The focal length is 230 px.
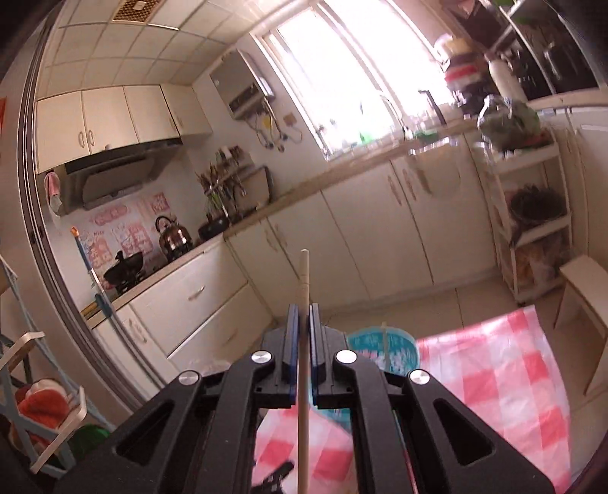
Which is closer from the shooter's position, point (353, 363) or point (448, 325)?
point (353, 363)

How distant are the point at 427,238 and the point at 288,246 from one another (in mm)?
746

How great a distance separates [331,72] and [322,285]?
59.11 inches

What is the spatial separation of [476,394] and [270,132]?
72.69 inches

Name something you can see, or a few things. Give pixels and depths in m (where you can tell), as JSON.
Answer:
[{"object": "wooden chopstick", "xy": [303, 277]}, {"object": "teal cut-out basket", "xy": [384, 348], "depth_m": 0.267}, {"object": "white shelf rack", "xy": [532, 213]}]

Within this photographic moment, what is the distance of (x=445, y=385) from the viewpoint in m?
0.279

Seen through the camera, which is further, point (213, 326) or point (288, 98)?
point (288, 98)

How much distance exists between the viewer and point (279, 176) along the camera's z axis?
1.732 m

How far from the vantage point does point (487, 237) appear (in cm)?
84.9

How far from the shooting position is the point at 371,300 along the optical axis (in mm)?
1269

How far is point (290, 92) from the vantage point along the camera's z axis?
1.422 m

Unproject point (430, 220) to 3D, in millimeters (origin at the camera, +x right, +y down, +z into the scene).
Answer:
(576, -151, 950)

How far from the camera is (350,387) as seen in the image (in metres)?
0.069

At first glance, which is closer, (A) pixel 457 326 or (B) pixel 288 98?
(A) pixel 457 326

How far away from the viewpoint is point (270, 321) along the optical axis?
163.7 centimetres

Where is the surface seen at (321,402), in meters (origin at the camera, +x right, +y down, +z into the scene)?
(0.006, 0.050, 0.067)

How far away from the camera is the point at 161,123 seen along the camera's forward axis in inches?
52.73

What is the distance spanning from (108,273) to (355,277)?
4.578 feet
